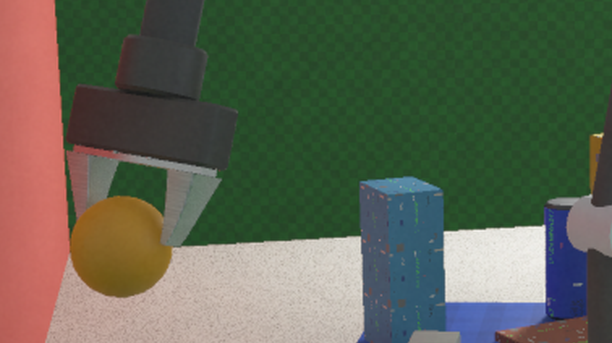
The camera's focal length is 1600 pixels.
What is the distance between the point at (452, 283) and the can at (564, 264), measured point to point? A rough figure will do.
25 cm
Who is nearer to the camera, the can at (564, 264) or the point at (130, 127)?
the point at (130, 127)
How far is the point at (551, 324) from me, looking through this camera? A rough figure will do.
175 cm
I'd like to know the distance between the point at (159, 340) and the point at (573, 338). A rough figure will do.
46 cm
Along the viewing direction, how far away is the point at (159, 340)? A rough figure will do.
181 cm
